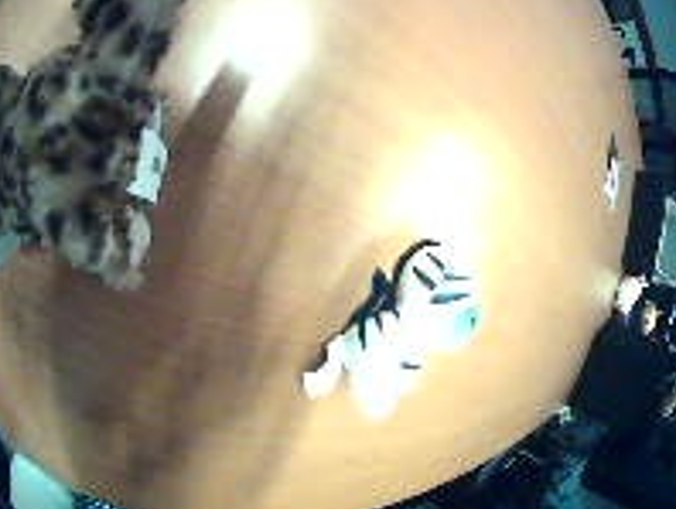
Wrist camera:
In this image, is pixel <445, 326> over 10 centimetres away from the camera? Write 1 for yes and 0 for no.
1
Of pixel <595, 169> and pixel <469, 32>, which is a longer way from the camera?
pixel <595, 169>
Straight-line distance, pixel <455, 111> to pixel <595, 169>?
41.9 centimetres
